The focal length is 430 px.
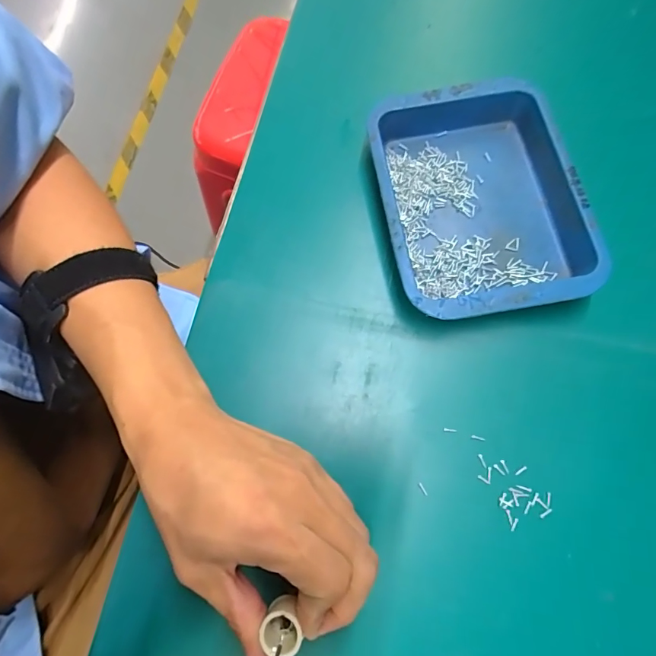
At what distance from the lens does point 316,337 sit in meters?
0.266

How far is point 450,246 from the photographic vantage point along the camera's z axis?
0.906 feet

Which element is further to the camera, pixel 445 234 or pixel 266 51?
pixel 266 51

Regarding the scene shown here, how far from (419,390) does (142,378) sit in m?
0.154

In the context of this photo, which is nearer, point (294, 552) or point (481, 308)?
point (294, 552)

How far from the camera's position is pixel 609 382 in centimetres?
25.1

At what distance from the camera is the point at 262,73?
0.666m

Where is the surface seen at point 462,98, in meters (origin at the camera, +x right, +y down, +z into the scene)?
(0.088, -0.151, 0.286)

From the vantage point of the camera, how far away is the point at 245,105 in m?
0.638

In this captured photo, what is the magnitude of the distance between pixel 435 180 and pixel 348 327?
116mm

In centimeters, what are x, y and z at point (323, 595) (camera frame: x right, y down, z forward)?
(-0.2, 10.7, 17.4)

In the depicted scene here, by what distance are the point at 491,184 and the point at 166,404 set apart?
0.245 meters

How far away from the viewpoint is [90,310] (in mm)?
233

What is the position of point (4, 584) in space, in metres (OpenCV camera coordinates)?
(-0.213, 0.169, 0.286)

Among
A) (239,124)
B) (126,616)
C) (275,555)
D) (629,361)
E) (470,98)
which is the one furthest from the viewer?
(239,124)

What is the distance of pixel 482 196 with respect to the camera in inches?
11.37

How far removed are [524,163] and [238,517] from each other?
28.1cm

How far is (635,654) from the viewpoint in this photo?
0.719ft

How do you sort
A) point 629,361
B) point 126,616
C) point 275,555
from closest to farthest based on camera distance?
point 275,555 < point 126,616 < point 629,361

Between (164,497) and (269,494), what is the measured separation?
0.161ft

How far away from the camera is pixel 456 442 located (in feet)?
0.814

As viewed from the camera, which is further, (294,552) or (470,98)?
(470,98)

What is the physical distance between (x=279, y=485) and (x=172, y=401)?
0.072 metres
